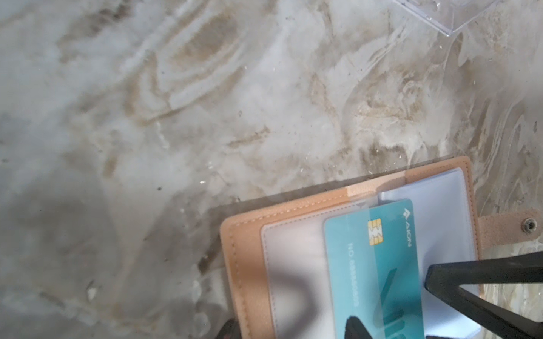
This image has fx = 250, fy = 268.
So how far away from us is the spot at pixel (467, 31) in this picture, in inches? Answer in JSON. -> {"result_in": 6.6}
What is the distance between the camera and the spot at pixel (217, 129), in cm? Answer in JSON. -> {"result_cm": 9.9}
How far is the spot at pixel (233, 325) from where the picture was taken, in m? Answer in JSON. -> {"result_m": 0.088}
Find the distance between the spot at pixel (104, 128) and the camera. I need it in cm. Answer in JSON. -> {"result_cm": 8.5}
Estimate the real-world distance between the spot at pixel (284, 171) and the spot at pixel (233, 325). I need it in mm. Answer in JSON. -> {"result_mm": 58}
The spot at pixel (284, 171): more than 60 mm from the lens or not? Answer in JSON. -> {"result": true}
